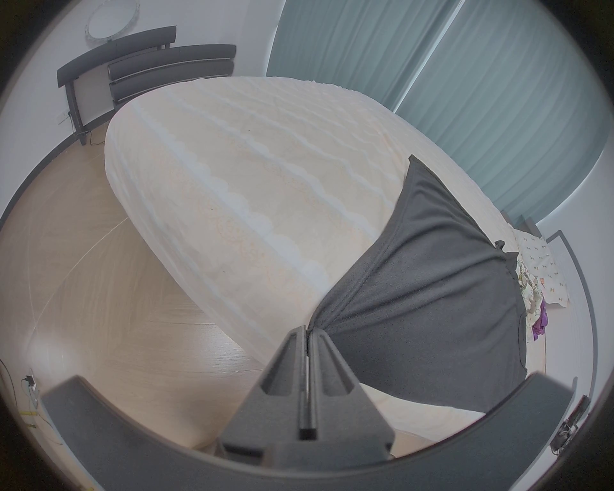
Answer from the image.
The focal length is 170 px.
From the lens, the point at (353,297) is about 0.115 meters away.
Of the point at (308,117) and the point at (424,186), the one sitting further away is the point at (308,117).
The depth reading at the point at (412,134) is 0.623 meters.
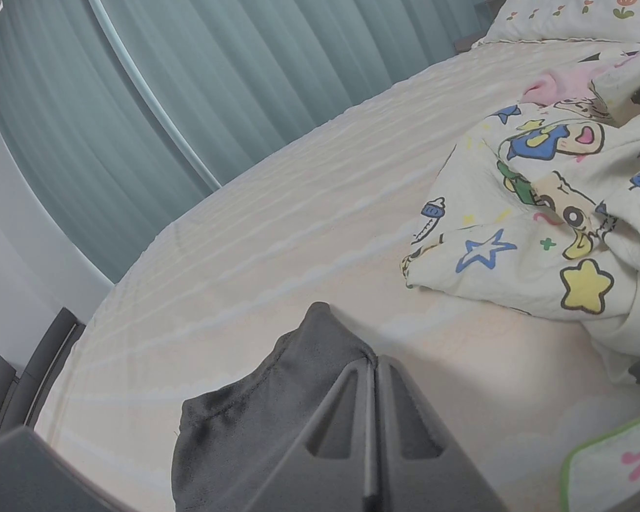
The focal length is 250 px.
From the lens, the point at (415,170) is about 0.233 meters away.
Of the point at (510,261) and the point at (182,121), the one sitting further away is the point at (182,121).
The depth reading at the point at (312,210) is 0.304 meters.
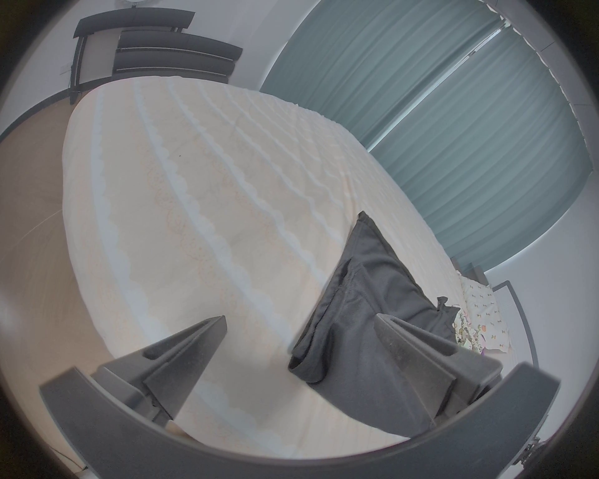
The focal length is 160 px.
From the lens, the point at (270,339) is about 0.119 meters away.
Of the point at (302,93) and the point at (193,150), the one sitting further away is the point at (302,93).
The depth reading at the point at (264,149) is 0.263 meters.
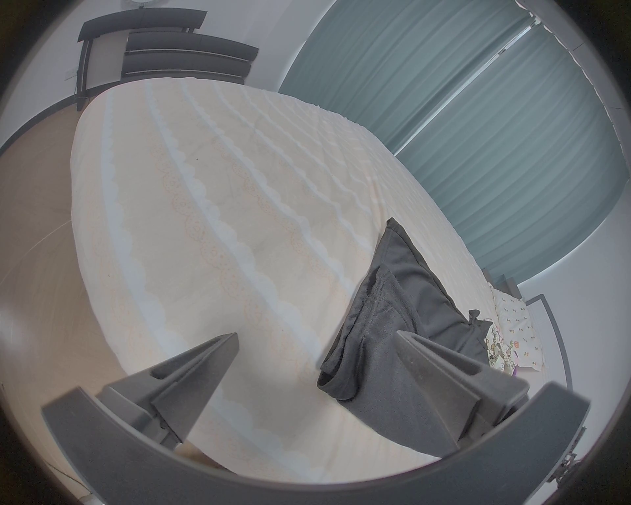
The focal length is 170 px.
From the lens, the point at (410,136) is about 1.159 meters away.
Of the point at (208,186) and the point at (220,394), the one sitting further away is the point at (208,186).
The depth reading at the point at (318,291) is 0.158 meters.
